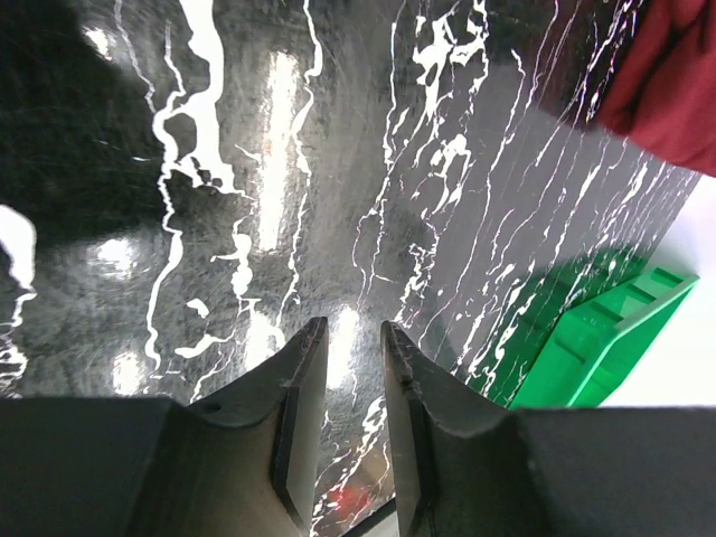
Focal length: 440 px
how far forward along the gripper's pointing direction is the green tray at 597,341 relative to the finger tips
167mm or so.
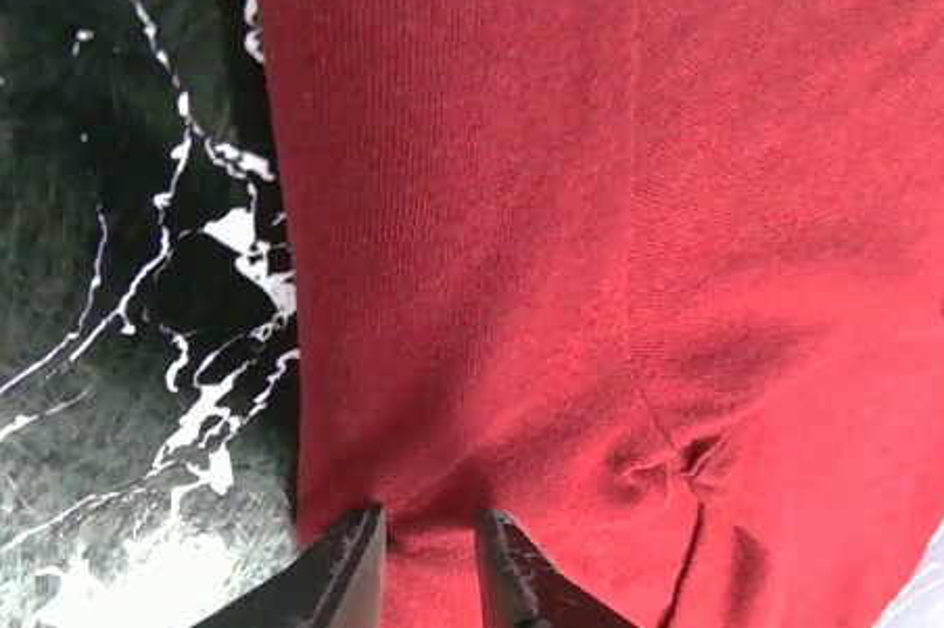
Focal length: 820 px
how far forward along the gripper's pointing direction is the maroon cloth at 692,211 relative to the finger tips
37mm or so.
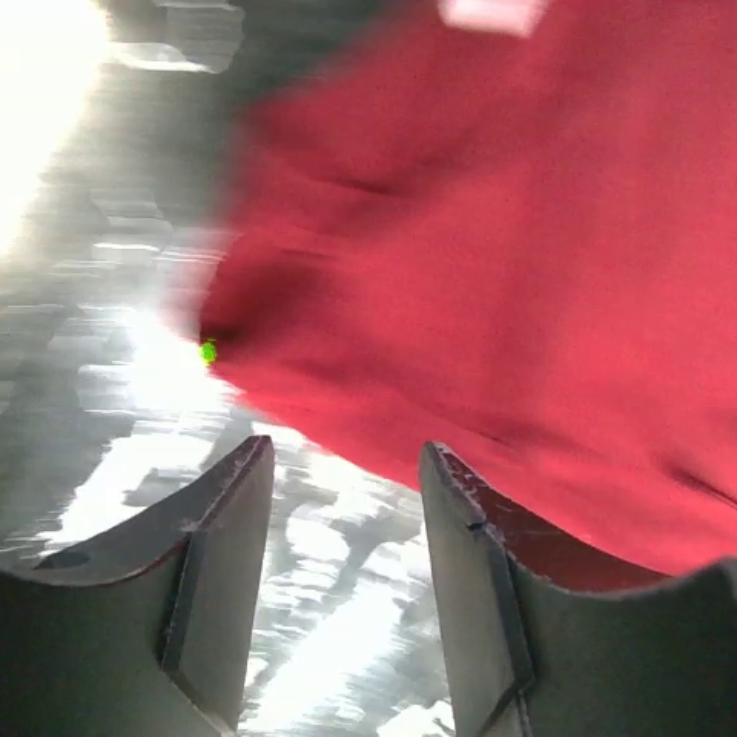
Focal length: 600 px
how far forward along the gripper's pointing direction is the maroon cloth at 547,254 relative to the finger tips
109mm or so.
